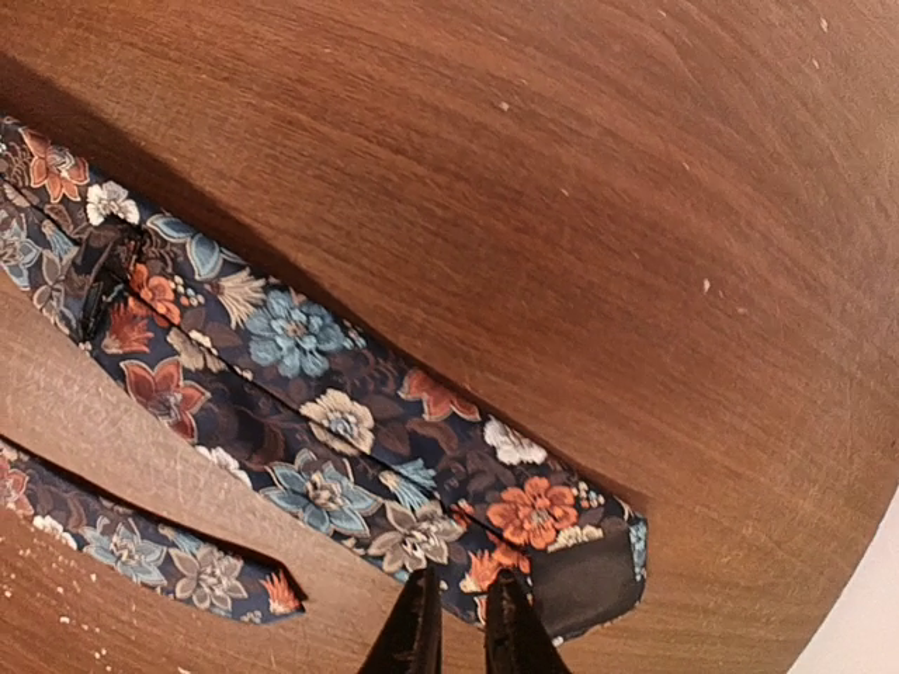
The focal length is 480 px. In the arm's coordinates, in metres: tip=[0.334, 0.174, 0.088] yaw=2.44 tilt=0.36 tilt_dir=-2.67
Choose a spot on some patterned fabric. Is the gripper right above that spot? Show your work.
Patterned fabric: pixel (323, 420)
Going straight down, the gripper lands at: (433, 472)
Offset right in the image ~ -0.037 m
Offset up in the image ~ 0.021 m
Image right, in the arm's axes = (cos(yaw), sin(yaw)) = (cos(2.44), sin(2.44)) = (-0.764, 0.645)
Image up, in the arm's axes = (-sin(yaw), cos(yaw)) = (-0.645, -0.764)
Move = offset right * image right + offset up * image up = -0.037 * (-0.764, 0.645) + 0.021 * (-0.645, -0.764) = (0.015, -0.040) m
Target = tip + move = (0.334, 0.174) + (0.015, -0.040) = (0.349, 0.134) m
Length of the move = sqrt(0.015**2 + (-0.040)**2) = 0.043 m
Lined up (within 0.02 m)? 0.043 >= 0.02, so no
